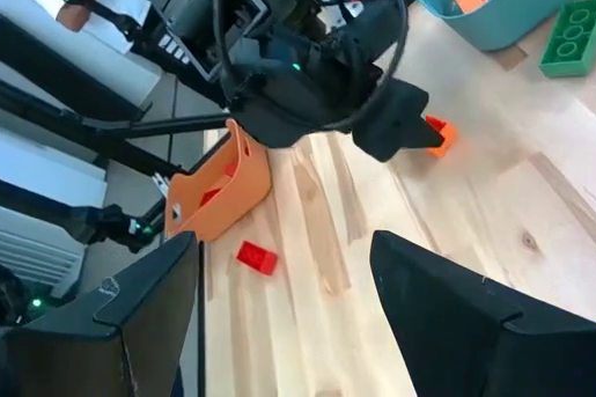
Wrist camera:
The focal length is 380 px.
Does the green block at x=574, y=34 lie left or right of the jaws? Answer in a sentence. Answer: From the hand's current position, the green block at x=574, y=34 is to the right.
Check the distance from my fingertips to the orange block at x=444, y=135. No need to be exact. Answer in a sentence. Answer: The separation between the fingertips and the orange block at x=444, y=135 measures 34 cm.
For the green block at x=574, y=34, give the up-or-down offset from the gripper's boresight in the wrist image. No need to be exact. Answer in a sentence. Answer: In the gripper's frame, the green block at x=574, y=34 sits relative to its pointing line, up or down, at 7 cm up.
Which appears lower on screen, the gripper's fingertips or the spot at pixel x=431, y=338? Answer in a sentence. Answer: In the frame, the spot at pixel x=431, y=338 appears lower than the gripper's fingertips.
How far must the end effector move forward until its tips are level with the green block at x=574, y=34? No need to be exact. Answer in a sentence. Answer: The approach-axis offset between the TCP and the green block at x=574, y=34 is 26 cm.
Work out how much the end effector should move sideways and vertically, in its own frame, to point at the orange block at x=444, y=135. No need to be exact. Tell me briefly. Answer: Shift 18 cm right and 3 cm down.
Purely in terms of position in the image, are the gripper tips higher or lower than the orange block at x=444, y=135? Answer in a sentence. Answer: The gripper tips are lower in the image.
